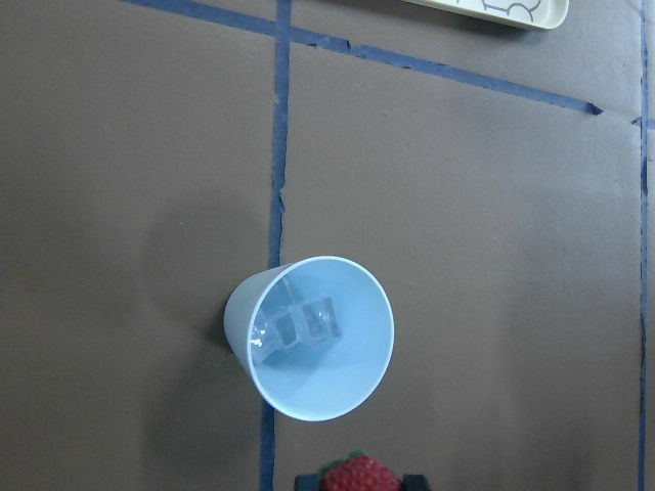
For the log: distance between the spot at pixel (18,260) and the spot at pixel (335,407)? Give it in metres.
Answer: I get 0.174 metres.
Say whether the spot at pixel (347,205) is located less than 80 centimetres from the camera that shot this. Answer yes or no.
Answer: yes
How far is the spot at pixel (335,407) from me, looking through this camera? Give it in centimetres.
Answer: The depth is 22.9 centimetres.
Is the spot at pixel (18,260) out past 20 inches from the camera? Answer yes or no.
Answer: no
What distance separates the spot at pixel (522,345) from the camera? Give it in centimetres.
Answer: Its depth is about 39.9 centimetres.
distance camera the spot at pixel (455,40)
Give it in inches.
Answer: About 14.6 inches.
